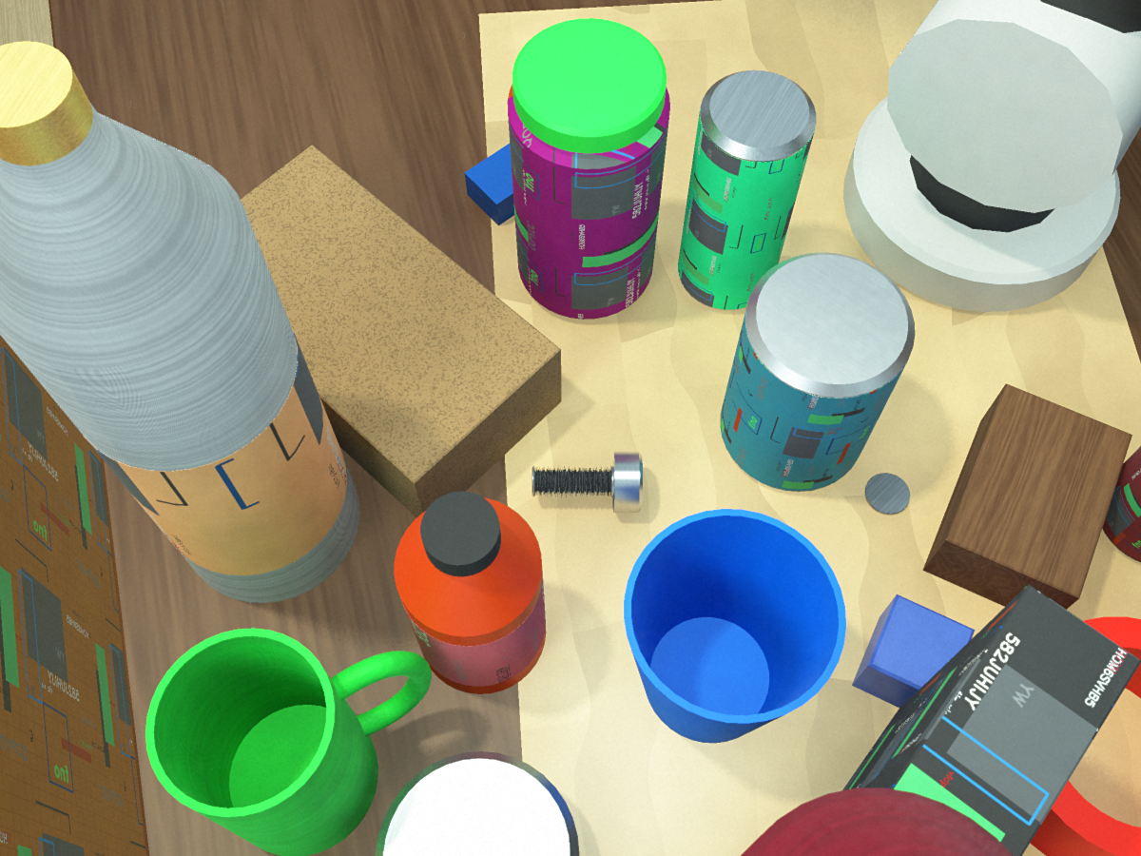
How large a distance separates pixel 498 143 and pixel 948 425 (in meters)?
0.301

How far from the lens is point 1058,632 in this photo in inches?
15.48

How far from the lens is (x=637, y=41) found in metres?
0.541

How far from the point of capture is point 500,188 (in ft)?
2.196

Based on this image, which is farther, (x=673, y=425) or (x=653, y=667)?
(x=673, y=425)

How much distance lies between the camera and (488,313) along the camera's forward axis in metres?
0.592

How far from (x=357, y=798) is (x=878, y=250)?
0.388m

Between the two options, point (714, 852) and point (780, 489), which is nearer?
point (714, 852)

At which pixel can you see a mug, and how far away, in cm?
(268, 734), 55.3 cm

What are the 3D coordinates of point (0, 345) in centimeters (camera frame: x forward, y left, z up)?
(119.4, 56.2, 8.1)

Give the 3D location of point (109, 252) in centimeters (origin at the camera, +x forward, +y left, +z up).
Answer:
(35.7, 13.6, 5.2)

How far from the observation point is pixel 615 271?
61.3 cm

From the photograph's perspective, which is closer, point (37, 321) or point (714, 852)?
point (37, 321)

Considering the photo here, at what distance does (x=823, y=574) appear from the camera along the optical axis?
19.23 inches

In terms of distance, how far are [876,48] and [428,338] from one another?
35.4 centimetres

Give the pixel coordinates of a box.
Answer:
(398, 336)

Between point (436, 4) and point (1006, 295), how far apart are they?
0.388 metres

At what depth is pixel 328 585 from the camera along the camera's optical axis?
1.932 ft

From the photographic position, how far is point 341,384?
0.574m
